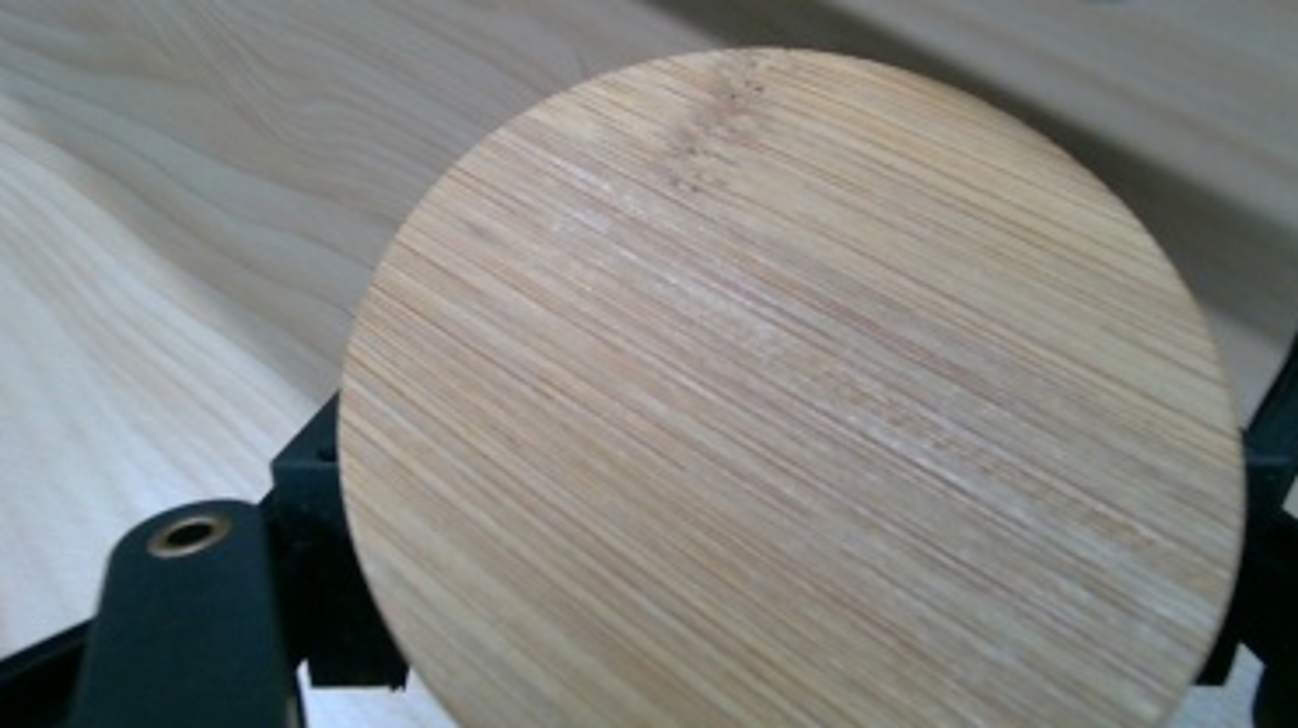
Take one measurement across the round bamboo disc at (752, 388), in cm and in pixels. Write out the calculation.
Physical span ≈ 7.8 cm
Edges: (341, 388), (1226, 388)
Span in pixels = 1226 - 341 = 885 px
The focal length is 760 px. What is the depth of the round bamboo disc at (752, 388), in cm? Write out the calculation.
Distance from the camera = focal length * physical span / span in pixels = 760 * 7.8 / 885 = 6.7 cm
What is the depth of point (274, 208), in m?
0.298
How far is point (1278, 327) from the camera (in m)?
0.258
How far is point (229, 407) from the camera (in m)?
0.255
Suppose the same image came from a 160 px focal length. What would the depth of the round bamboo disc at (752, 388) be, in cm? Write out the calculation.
Distance from the camera = focal length * physical span / span in pixels = 160 * 7.8 / 885 = 1.4 cm
